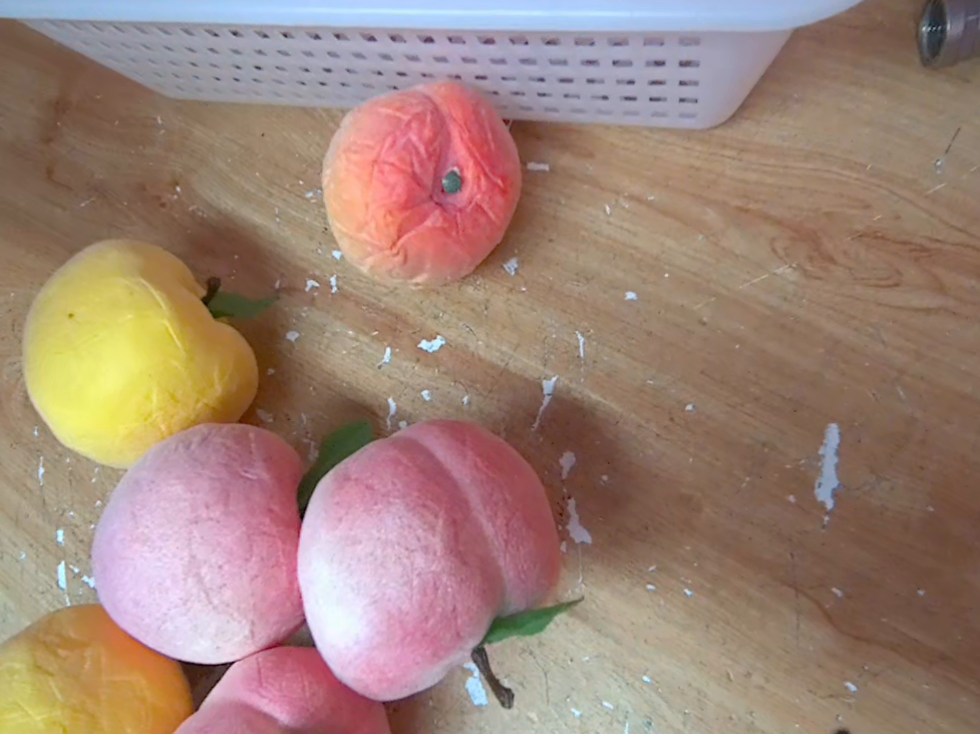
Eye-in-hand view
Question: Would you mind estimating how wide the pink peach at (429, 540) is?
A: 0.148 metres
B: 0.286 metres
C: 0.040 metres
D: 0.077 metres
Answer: D: 0.077 metres

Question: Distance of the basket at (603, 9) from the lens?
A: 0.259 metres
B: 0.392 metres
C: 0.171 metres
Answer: C: 0.171 metres

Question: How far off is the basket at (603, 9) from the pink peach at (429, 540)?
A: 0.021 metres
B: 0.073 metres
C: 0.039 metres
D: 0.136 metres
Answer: D: 0.136 metres

